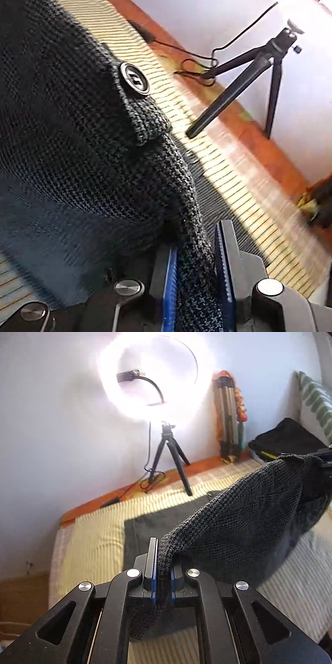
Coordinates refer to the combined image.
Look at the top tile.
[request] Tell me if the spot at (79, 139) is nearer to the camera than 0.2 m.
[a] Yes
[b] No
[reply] a
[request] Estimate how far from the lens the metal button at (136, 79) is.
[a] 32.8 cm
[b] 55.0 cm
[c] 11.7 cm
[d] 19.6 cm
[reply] c
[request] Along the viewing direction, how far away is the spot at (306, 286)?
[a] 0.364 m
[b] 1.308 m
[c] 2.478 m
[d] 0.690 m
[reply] a
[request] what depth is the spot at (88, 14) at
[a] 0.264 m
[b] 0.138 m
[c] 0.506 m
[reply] c
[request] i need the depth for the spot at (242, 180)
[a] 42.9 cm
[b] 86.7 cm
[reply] a
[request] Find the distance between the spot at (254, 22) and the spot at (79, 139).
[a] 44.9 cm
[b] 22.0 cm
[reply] a
